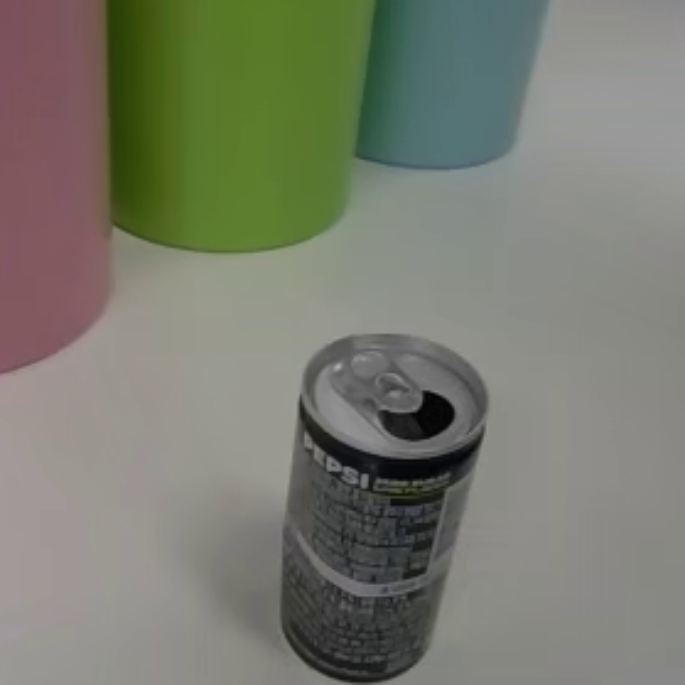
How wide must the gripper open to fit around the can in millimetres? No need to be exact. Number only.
51
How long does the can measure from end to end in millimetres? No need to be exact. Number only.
110
